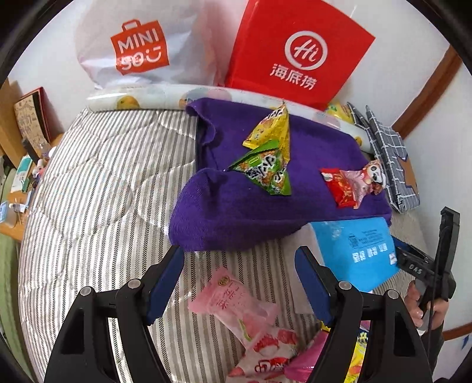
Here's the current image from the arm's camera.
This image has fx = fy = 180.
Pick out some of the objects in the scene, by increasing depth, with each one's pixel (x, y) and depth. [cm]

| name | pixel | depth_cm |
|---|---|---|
| pink candy bag | [224, 297] | 13.3 |
| purple towel | [217, 209] | 18.8 |
| green snack bag | [265, 165] | 19.5 |
| yellow snack bag | [275, 125] | 23.3 |
| red snack packet | [348, 188] | 24.9 |
| yellow snack bag | [335, 108] | 37.1 |

